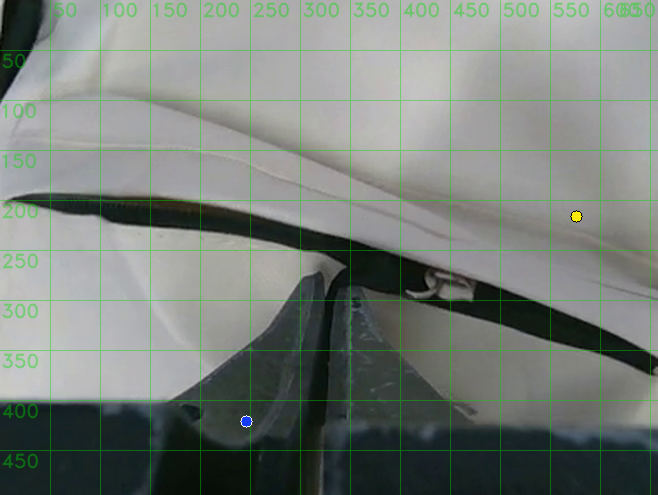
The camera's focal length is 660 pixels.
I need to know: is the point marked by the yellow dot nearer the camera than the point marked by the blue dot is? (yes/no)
no
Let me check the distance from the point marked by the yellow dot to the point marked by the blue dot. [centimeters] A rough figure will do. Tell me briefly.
15 cm
